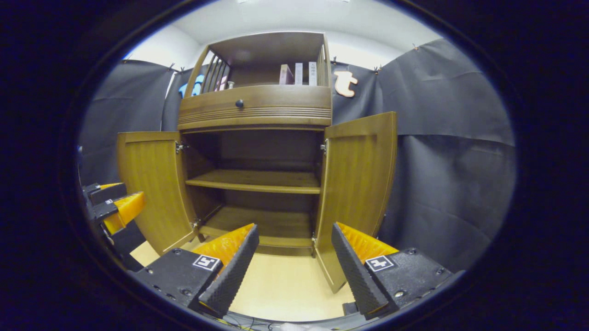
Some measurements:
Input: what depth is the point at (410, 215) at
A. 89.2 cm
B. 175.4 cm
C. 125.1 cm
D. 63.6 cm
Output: D. 63.6 cm
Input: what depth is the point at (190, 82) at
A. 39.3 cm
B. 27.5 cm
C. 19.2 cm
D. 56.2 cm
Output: A. 39.3 cm
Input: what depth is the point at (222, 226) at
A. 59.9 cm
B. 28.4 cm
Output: A. 59.9 cm
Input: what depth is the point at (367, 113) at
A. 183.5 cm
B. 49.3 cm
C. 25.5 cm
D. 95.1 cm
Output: D. 95.1 cm
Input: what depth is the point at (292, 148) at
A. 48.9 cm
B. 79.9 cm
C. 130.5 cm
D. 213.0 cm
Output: B. 79.9 cm
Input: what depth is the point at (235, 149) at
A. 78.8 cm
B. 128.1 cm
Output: A. 78.8 cm
